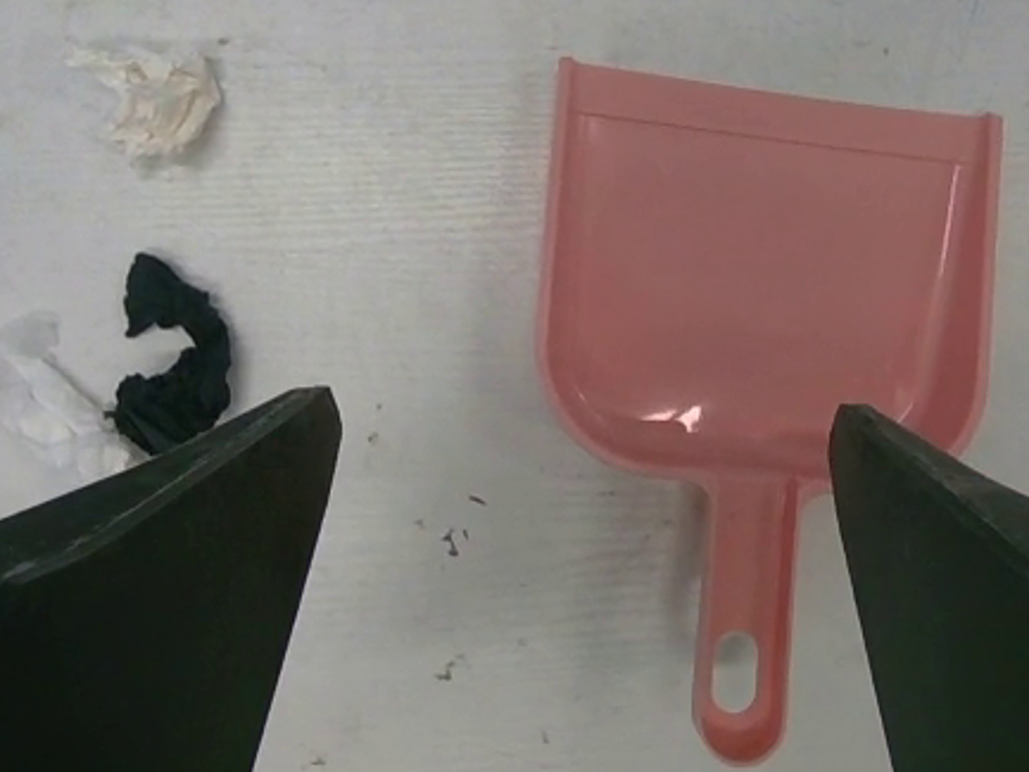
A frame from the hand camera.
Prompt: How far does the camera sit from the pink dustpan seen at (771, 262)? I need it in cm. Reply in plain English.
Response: The range from the camera to the pink dustpan seen at (771, 262) is 31 centimeters.

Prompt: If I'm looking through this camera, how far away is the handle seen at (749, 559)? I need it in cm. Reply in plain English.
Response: The handle seen at (749, 559) appears at a camera distance of 28 centimeters.

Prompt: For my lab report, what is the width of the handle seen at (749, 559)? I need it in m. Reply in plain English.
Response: The handle seen at (749, 559) measures 0.03 meters across.

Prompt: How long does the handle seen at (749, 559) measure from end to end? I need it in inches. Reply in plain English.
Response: At full length, the handle seen at (749, 559) measures close to 3 inches.

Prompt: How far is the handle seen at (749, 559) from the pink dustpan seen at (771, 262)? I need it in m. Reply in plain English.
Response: A string stretched from the handle seen at (749, 559) to the pink dustpan seen at (771, 262) would measure 0.09 meters.

